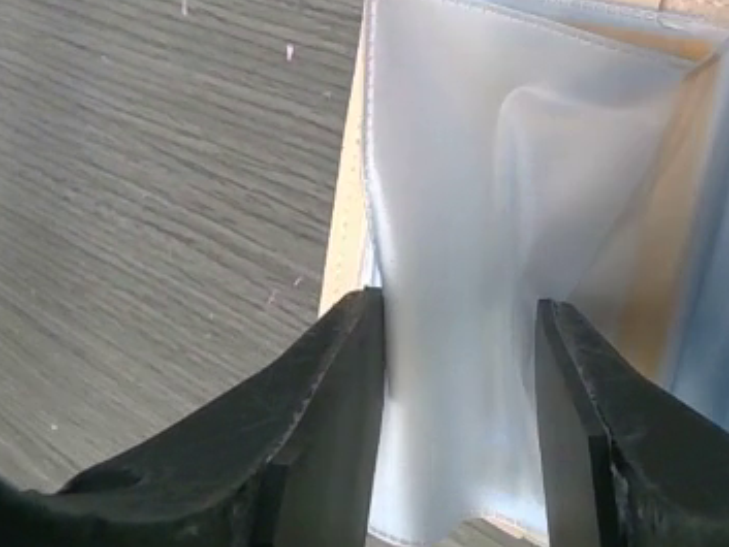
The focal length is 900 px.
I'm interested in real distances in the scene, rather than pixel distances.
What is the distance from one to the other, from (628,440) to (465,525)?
0.104m

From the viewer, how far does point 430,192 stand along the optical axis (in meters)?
0.160

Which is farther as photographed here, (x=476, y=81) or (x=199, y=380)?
(x=199, y=380)

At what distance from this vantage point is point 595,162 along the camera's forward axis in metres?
0.144

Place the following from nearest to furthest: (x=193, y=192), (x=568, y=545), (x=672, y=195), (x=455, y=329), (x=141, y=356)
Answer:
(x=568, y=545) → (x=672, y=195) → (x=455, y=329) → (x=193, y=192) → (x=141, y=356)

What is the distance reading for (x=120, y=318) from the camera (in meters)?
0.243

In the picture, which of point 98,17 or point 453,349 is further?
point 98,17

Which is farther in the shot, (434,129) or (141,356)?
(141,356)

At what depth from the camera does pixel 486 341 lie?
0.528ft

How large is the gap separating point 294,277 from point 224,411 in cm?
10.3

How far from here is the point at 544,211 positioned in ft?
0.493

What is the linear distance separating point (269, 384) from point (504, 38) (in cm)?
7.8

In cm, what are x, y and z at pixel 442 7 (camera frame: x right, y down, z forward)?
(1.4, -4.8, 15.6)

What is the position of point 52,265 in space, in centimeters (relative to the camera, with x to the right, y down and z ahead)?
(-8.5, -0.3, 25.9)

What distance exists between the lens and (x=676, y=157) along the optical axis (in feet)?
0.452

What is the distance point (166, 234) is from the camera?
0.740 ft

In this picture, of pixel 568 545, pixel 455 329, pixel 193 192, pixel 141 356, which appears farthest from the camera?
pixel 141 356

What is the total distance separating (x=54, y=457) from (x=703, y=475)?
9.22 inches

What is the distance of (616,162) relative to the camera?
14.2 cm

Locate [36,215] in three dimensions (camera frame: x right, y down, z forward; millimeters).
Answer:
(-90, -17, 260)

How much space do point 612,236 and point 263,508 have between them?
93mm

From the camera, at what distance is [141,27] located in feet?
0.721

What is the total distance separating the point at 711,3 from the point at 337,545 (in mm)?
97
